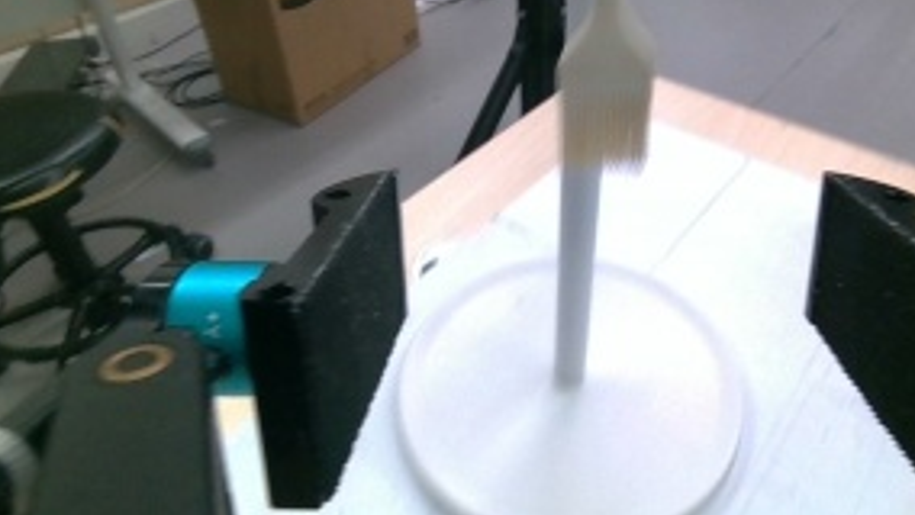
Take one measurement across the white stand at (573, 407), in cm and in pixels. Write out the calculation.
Physical span ≈ 20.2 cm
Edges: (401, 407), (742, 407)
Span in the image = 742 − 401 = 341 px
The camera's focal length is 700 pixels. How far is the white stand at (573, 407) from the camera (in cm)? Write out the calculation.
Distance from the camera = focal length × physical span / span in the image = 700 × 20.2 / 341 = 41.5 cm
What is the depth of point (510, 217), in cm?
56.2
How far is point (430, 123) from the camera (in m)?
1.81
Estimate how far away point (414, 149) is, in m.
1.73
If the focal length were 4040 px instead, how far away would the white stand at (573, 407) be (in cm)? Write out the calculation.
Distance from the camera = focal length × physical span / span in the image = 4040 × 20.2 / 341 = 239.3 cm
